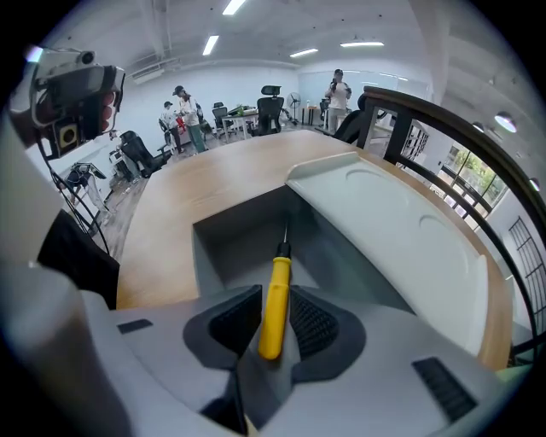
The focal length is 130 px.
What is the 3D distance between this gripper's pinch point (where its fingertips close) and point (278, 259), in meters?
0.032

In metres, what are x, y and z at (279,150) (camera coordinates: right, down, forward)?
(0.022, -0.242, 0.412)

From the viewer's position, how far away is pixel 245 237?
6.84 inches

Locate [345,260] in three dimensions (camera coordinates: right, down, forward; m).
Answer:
(0.090, 0.050, 0.145)

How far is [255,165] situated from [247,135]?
229.7 cm

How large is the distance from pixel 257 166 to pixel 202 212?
19.6cm

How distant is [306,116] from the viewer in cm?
411.9

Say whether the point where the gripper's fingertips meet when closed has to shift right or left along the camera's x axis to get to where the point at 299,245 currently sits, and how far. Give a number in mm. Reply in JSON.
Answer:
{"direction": "right", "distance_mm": 41}

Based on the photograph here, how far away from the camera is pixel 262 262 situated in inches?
5.99

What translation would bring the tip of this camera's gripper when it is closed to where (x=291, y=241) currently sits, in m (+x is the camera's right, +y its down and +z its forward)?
(0.031, -0.024, 0.062)

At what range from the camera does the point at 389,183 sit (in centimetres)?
13.4

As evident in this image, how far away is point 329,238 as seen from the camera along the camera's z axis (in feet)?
0.547

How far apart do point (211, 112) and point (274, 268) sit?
527.9 cm

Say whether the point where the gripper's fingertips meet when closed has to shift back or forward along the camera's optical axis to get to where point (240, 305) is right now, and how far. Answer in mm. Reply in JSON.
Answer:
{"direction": "back", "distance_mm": 34}

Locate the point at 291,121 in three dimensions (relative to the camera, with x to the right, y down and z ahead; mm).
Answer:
(712, -3867, 4274)

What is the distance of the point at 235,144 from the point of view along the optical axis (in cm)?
50.7

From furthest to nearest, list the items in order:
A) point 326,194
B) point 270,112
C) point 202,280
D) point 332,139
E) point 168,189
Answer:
1. point 270,112
2. point 332,139
3. point 168,189
4. point 326,194
5. point 202,280

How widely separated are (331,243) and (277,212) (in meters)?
0.085

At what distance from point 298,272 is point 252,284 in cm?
5.3

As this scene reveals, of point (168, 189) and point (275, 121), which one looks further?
point (275, 121)

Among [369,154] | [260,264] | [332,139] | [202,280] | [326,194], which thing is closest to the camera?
[202,280]

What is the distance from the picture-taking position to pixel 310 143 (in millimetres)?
463

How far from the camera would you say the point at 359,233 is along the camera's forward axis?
0.319ft

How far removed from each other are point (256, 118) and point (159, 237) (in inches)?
102.33

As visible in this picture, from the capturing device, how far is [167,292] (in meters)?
0.129

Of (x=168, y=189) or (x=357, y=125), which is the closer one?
(x=168, y=189)

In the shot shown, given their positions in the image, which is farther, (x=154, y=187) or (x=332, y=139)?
(x=332, y=139)
